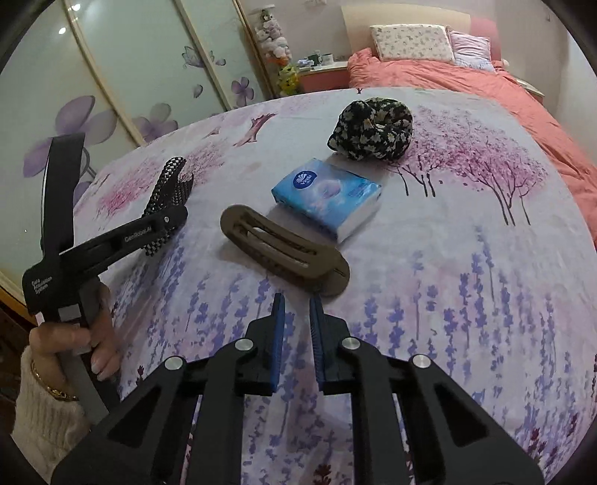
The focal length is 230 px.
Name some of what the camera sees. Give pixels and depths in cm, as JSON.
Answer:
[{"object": "blue tissue pack", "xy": [328, 194], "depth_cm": 16.4}, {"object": "black floral scrunchie", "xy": [373, 131], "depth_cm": 16.2}, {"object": "brown hair clip", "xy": [284, 246], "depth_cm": 15.5}]

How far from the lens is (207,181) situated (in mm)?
256

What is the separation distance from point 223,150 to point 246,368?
0.977 ft

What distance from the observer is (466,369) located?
0.09 metres

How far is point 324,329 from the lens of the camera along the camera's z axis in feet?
0.29

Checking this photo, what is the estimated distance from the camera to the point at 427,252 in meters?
0.14

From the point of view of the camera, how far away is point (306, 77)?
1.53 m

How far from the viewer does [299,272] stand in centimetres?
14.1

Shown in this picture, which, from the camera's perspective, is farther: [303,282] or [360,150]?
[360,150]

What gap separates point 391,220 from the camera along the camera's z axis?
158 millimetres

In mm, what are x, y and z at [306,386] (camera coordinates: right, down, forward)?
(4, 79, 110)

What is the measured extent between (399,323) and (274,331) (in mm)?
75

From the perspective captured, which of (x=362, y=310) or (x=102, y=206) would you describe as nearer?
(x=362, y=310)

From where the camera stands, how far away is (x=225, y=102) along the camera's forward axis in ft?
4.43

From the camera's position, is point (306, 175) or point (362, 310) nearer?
point (362, 310)

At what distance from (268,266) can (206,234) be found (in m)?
0.08

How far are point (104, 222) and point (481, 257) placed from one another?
50.8cm

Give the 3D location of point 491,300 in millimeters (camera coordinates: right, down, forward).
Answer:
(121, 36, 103)
